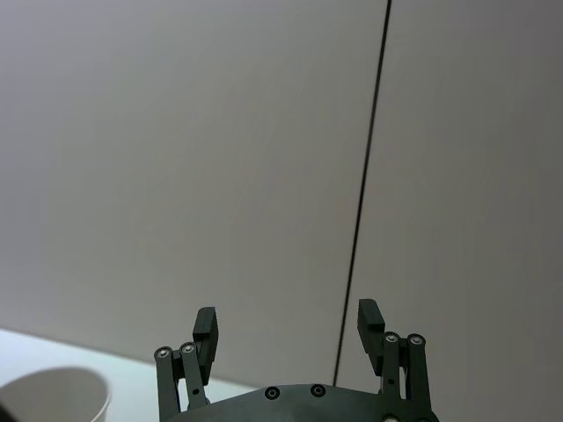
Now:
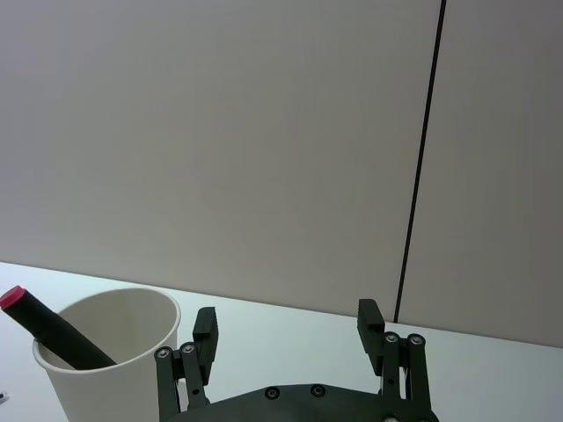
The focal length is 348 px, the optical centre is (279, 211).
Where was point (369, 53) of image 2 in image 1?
[311, 163]
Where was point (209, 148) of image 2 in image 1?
[170, 227]
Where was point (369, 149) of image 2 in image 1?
[310, 242]
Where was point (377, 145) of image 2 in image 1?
[317, 239]
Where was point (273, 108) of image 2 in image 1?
[228, 199]
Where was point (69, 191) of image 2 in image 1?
[35, 252]
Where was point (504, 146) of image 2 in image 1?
[423, 251]
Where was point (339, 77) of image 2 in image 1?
[286, 180]
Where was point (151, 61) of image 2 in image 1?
[126, 148]
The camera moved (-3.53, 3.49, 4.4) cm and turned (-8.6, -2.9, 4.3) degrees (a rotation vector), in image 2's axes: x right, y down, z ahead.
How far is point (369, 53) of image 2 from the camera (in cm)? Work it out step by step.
Match in image 1: (311, 163)
Lens distortion: small
Corrected for the turn = (311, 163) rotated by (8.6, 2.9, -4.3) degrees = (324, 105)
Disparity in y = 105 - 53 = 52 px
Pixels from centre = 105 - 211 = -106 px
Depth = (focal length × move down - pixels from centre × move ahead) / disparity = (348 × 3.49 - (-106) × 4.4) / 52 = (1214.52 - (-466.4)) / 52 = 1680.92 / 52 = 32.3 cm
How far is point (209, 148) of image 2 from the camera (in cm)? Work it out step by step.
Match in image 1: (170, 227)
Lens distortion: small
Corrected for the turn = (170, 227) rotated by (8.6, 2.9, -4.3) degrees = (188, 182)
Disparity in y = 182 - 148 = 34 px
Pixels from centre = 182 - 211 = -29 px
Depth = (focal length × move down - pixels from centre × move ahead) / disparity = (348 × 3.49 - (-29) × 4.4) / 34 = (1214.52 - (-127.6)) / 34 = 1342.12 / 34 = 39.5 cm
